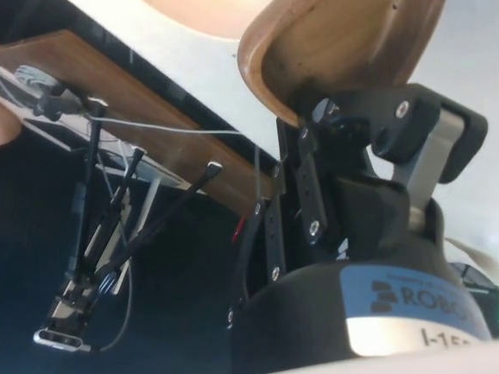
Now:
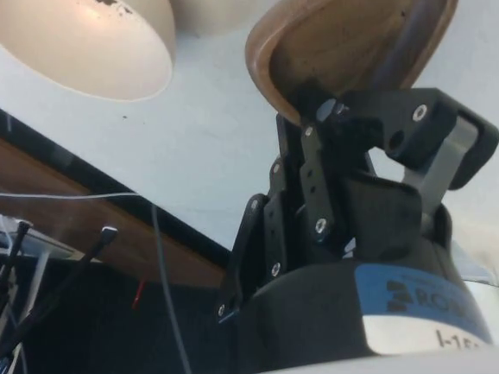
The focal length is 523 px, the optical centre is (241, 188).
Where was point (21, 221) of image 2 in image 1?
[136, 148]
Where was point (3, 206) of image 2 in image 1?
[121, 132]
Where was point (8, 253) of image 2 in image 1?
[123, 175]
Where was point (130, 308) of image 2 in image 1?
[229, 241]
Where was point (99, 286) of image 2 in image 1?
[203, 216]
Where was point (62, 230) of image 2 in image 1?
[172, 160]
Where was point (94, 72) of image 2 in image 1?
[205, 10]
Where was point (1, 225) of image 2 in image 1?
[119, 149]
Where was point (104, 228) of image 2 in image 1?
[209, 163]
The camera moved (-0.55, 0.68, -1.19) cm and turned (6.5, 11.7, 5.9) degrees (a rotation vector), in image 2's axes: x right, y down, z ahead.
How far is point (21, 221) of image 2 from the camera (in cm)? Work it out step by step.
In image 1: (136, 148)
Lens distortion: small
Corrected for the turn = (136, 148) rotated by (-6.5, -11.7, -5.9) degrees = (18, 224)
Disparity in x = 18 - 21 = -3 px, too small to triangulate
Depth by eye ≈ 117.2 cm
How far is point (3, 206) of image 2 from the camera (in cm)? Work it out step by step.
In image 1: (121, 132)
Lens distortion: small
Corrected for the turn = (121, 132) rotated by (-6.5, -11.7, -5.9) degrees = (0, 209)
Disparity in x = 0 - 3 = -3 px, too small to triangulate
Depth by eye ≈ 109.8 cm
